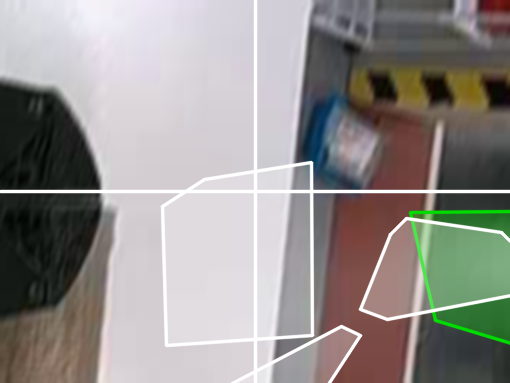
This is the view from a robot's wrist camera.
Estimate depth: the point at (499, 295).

about 13.5 feet

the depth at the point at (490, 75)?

about 6.0 feet

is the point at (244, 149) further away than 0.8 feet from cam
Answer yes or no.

yes

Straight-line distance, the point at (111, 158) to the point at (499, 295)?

about 13.9 feet

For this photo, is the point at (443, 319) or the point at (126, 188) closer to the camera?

the point at (126, 188)

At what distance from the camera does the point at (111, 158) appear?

about 1.0 feet

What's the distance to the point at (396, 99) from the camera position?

about 6.7 feet

